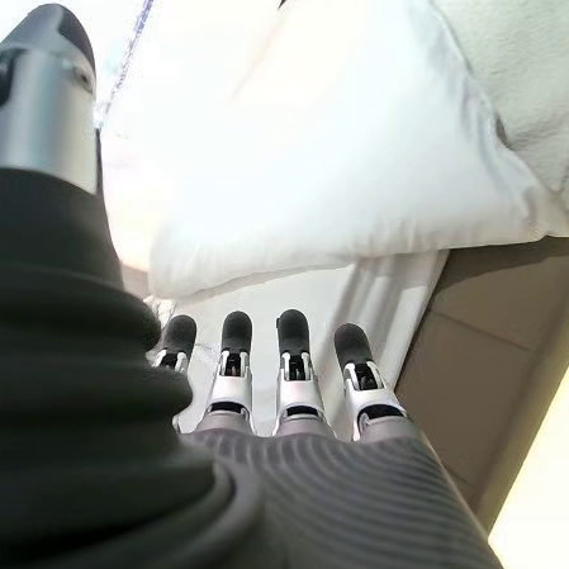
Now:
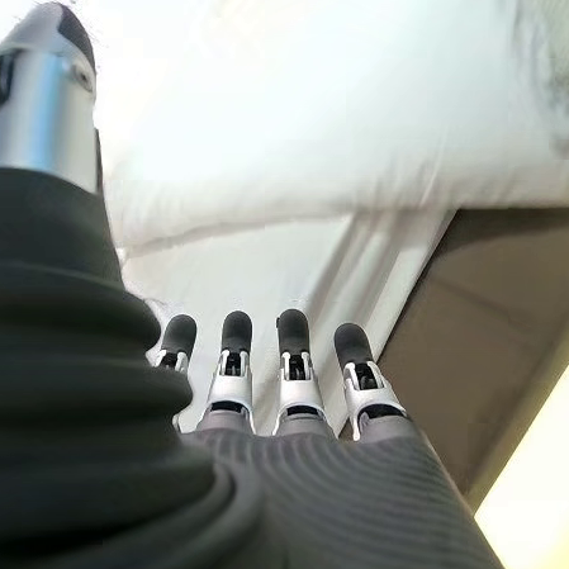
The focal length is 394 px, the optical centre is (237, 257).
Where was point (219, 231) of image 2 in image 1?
[250, 282]
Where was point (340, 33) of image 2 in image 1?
[330, 116]
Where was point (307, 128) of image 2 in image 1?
[311, 194]
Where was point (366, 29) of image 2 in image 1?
[349, 113]
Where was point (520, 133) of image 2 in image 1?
[477, 188]
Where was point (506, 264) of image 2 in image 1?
[493, 294]
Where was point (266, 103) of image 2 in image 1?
[278, 174]
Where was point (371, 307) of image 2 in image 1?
[383, 339]
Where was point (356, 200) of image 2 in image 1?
[354, 251]
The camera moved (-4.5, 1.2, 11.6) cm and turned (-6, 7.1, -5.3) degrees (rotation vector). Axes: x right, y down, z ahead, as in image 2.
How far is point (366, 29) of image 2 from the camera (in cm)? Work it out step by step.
Same point in image 1: (349, 113)
Lens distortion: too large to triangulate
Estimated depth ≈ 56.1 cm
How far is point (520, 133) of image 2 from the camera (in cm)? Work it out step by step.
Same point in image 1: (477, 188)
Lens distortion: too large to triangulate
Estimated depth ≈ 43.0 cm
